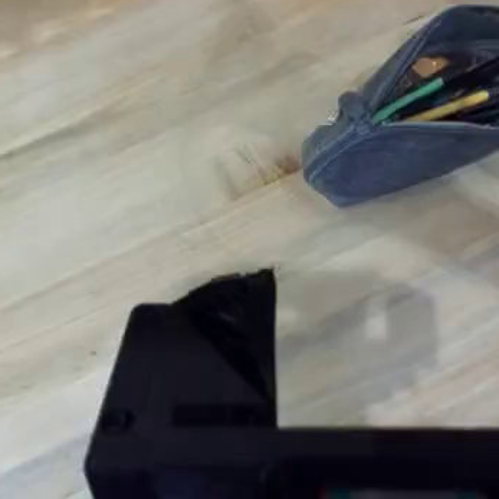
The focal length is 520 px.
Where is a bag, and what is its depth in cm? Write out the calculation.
Pixel: (397, 153)
Edge pixels: (389, 58), (454, 168)
Size in the image = √((454 - 389)² + (168 - 58)²) = 128 px
True size ≈ 11.5 cm
Distance = focal length · true size / size in the image = 520 · 11.5 / 128 = 46.7 cm
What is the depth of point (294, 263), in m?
0.498
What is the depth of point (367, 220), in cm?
50.3
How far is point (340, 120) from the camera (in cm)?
45.1
